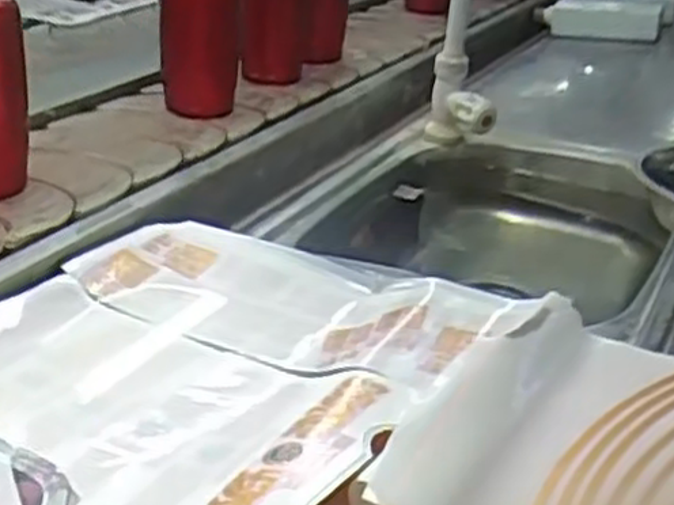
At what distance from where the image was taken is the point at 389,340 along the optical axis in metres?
0.61

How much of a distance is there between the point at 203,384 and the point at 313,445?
0.13m

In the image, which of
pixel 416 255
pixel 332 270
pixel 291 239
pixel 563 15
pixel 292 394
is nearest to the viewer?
pixel 292 394

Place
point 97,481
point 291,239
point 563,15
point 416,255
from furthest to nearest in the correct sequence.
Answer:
point 563,15 → point 416,255 → point 291,239 → point 97,481

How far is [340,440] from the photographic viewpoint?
19.80 inches

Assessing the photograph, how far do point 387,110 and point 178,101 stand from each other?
25.7cm

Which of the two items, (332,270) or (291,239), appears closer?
(332,270)

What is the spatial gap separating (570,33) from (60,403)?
1320mm

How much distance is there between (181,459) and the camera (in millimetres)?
528

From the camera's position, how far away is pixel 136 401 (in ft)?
1.92

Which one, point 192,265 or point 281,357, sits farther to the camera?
point 192,265

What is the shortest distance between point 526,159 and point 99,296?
56.4cm

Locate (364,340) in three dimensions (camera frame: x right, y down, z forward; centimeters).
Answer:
(1.8, 5.7, 62.1)

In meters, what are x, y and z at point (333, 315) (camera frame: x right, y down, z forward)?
(-0.002, 0.045, 0.676)

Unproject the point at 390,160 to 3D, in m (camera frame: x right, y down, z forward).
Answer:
(0.057, -0.097, 1.021)

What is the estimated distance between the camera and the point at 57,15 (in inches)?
60.38

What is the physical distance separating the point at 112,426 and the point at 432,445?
0.19 m

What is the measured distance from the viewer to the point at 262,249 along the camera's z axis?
753 mm

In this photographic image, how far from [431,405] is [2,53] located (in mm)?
478

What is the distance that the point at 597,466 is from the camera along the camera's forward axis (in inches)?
20.18

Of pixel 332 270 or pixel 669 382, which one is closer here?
pixel 669 382

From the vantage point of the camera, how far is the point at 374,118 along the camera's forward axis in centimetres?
116.4

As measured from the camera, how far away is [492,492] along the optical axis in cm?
48.5
